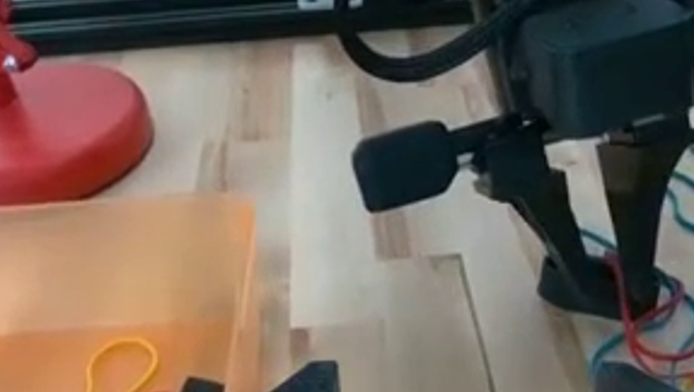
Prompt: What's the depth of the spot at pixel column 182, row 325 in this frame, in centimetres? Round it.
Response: 37 centimeters

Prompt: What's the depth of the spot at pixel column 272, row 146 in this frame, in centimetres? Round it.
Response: 50 centimeters

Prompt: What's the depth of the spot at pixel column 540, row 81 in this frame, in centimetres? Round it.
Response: 27 centimeters

